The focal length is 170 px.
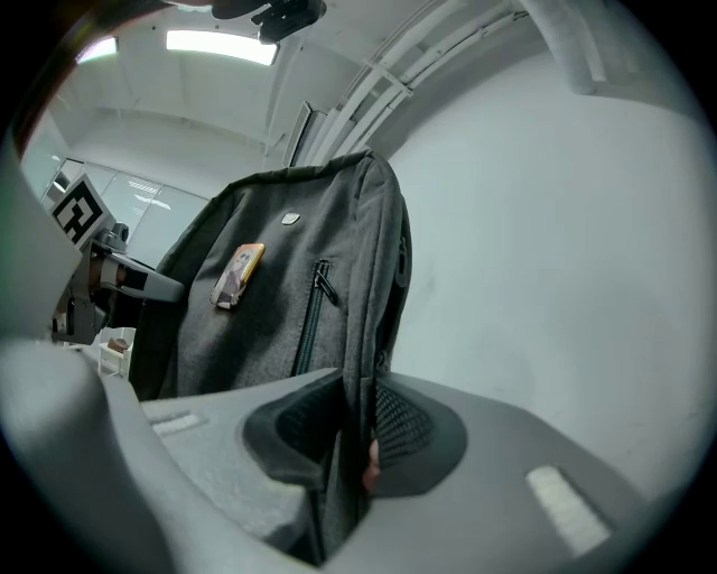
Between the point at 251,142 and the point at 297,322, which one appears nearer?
the point at 297,322

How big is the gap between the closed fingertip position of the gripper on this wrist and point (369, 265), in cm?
6.8

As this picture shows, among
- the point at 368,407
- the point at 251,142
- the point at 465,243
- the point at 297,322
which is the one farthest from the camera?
the point at 251,142

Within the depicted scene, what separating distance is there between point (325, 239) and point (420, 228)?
2.366 feet

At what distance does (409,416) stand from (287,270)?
143 mm

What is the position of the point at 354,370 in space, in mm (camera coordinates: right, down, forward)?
(-3, 51, 94)

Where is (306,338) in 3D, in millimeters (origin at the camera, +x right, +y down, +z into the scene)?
(-41, 41, 125)

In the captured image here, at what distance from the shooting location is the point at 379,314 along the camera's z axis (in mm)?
102

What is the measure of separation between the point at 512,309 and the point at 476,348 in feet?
0.462

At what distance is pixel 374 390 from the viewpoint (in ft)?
0.295

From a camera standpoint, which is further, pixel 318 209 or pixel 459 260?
pixel 459 260

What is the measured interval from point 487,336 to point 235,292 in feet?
1.769

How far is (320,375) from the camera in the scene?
95 mm

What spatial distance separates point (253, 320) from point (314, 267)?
7.3 cm

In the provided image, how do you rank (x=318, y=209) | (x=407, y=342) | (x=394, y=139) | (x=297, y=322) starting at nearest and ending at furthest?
(x=297, y=322)
(x=318, y=209)
(x=407, y=342)
(x=394, y=139)

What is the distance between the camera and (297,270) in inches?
5.75

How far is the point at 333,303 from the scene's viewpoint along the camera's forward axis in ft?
0.428

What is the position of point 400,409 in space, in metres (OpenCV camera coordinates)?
(0.019, 0.059, 0.068)

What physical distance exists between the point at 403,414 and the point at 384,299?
64mm

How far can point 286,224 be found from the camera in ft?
0.562

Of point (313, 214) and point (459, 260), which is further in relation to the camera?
point (459, 260)

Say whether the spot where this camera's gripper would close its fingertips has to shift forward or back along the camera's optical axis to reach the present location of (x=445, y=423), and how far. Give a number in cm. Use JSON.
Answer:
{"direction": "back", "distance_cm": 5.8}

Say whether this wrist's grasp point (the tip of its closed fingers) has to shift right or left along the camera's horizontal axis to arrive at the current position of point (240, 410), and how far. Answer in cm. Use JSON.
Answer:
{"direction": "left", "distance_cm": 3.9}

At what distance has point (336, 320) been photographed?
0.125m

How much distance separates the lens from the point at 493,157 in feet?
1.575

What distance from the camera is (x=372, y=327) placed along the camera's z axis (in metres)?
0.099

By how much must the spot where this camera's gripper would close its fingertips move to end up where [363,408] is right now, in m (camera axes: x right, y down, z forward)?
(0.009, 0.019, -0.021)
